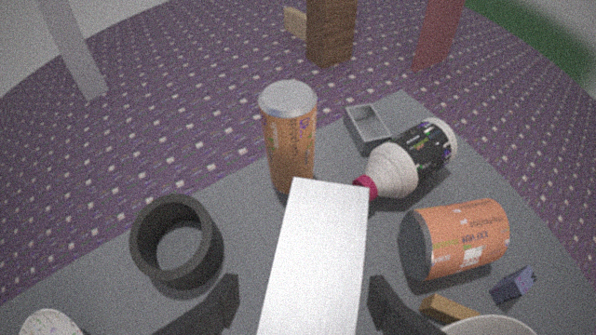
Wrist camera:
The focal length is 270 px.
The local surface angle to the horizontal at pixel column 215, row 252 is 90°.
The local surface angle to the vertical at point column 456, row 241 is 68°.
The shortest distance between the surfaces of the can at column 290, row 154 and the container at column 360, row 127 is 7.3 cm.
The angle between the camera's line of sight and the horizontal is 54°.
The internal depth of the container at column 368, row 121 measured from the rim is 2.6 cm.
